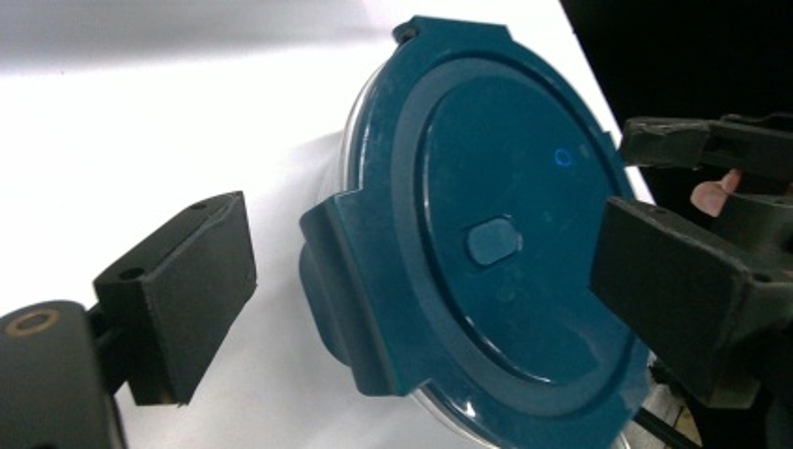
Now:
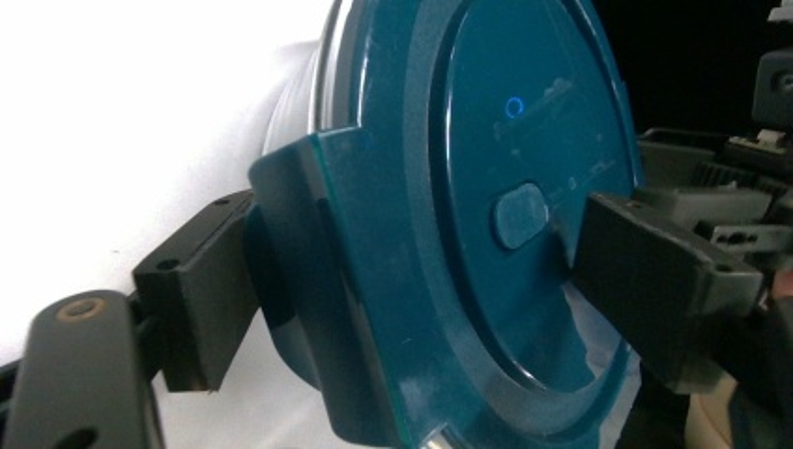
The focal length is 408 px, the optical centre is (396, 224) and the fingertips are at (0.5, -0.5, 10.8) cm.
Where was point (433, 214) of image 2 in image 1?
[419, 243]
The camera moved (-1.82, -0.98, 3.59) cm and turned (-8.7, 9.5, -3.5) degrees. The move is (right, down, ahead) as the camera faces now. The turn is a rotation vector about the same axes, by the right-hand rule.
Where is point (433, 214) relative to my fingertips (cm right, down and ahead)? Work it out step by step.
Same point in image 1: (419, 243)
Lens distortion: small
Corrected for the turn = (419, 243) rotated by (8.7, -9.5, 3.5) degrees = (352, 180)
Parallax in x = 352 − 433 = -81 px
Pixels from centre = 352 − 396 = -44 px
Depth = (focal length × move right − pixels from centre × move ahead) / parallax = (408 × (-1.82) − (-44) × 3.59) / (-81) = (-742.56 − (-157.96)) / (-81) = -584.6 / (-81) = 7.2 cm
Right of the camera = (x − centre x) × depth / focal length = (433 − 396) × 7.2 / 408 = 0.7 cm
Down from the camera = (y − centre y) × depth / focal length = (214 − 224) × 7.2 / 408 = -0.2 cm
From the fingertips = (right, down, depth) − fingertips = (0.7, -0.2, 7.2) − (0.5, -0.5, 10.8) = (0.2, 0.3, -3.6) cm
Between the fingers? maybe
